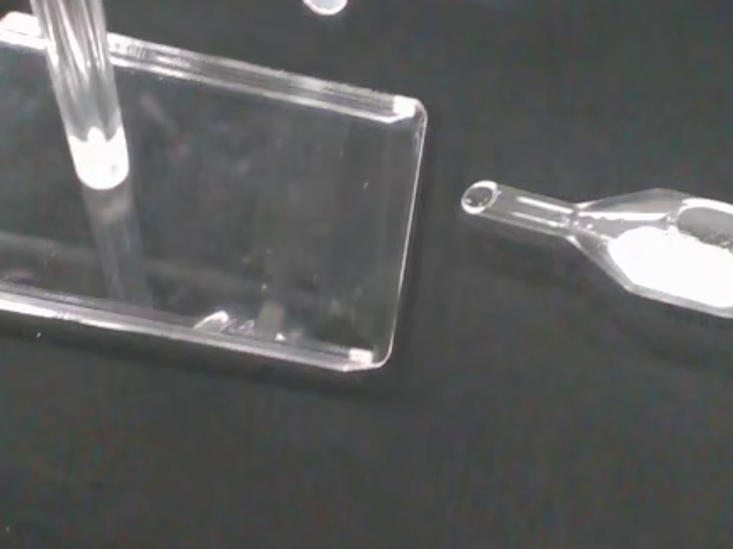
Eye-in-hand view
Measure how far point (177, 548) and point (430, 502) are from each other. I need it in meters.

Around 0.075 meters.

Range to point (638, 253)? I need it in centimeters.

The camera is 34.2 centimeters from point (638, 253).

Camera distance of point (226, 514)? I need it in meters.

The depth is 0.301 meters.

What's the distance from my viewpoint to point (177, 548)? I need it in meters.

I'd say 0.296 meters.

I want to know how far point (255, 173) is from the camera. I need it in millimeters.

Its depth is about 339 millimeters.

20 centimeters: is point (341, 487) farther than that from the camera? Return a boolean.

true

